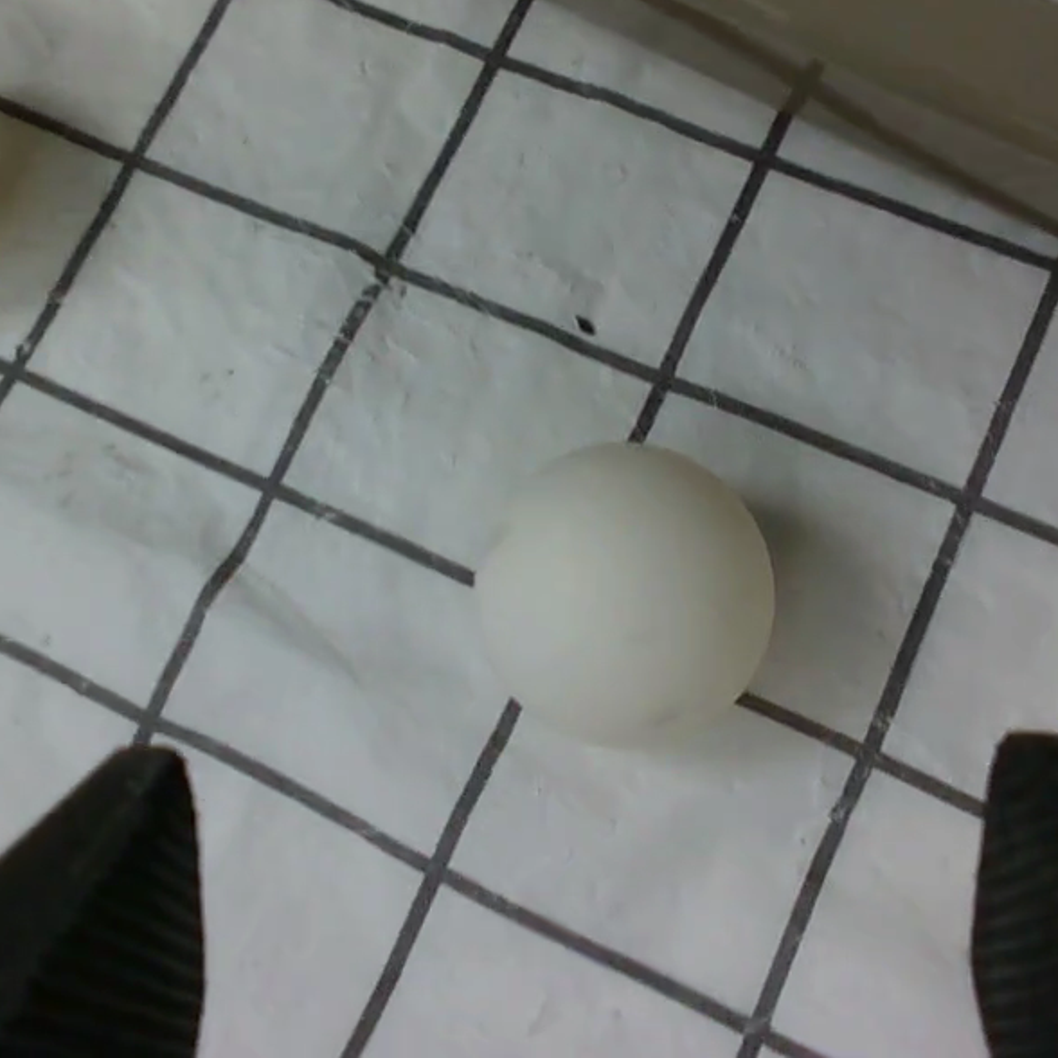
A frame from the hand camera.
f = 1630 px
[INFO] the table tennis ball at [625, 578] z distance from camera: 21 centimetres.
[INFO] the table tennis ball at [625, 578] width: 4 centimetres.
